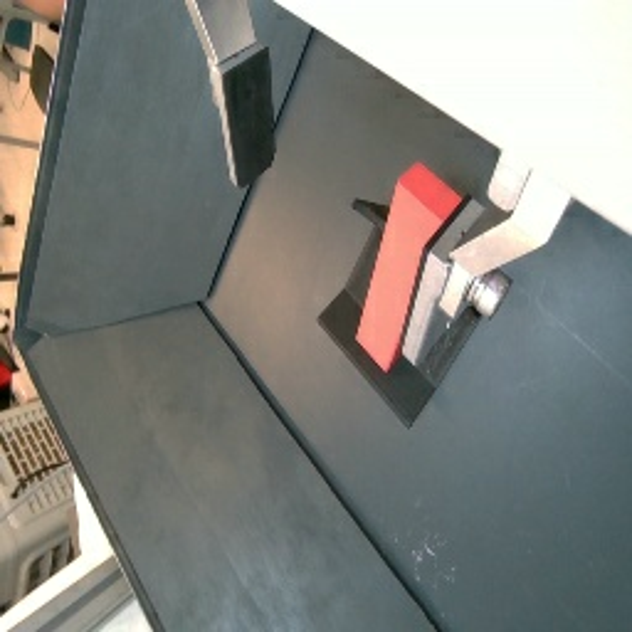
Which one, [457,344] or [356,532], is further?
[356,532]

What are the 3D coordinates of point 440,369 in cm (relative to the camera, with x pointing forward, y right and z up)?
(36.3, 12.4, -3.8)

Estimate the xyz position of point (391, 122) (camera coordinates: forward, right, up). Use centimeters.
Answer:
(37.3, 8.0, 14.1)

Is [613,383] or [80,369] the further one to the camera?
[80,369]

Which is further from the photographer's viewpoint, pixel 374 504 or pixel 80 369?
pixel 80 369

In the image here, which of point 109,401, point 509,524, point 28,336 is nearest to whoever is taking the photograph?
point 509,524

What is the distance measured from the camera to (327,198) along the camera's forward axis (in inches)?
16.38

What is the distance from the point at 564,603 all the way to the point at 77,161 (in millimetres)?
587

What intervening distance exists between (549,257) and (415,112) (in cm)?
15.2

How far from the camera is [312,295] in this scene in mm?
437

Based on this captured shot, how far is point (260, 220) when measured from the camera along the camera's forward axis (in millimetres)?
465

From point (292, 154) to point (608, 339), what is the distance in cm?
32.4

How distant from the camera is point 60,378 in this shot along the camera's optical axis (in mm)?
495

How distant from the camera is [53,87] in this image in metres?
0.41

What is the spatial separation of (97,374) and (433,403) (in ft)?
1.35

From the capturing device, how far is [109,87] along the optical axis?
0.40 meters

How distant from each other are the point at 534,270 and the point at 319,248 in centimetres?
20.8

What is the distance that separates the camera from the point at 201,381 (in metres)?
0.49

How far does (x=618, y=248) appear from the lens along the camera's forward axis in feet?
0.95

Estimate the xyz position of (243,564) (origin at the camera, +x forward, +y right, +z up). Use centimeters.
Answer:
(41.1, -7.0, -20.0)

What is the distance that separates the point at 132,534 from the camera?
0.42 m

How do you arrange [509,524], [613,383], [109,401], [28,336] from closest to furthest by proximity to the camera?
[613,383] → [509,524] → [109,401] → [28,336]

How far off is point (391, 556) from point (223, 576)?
181mm
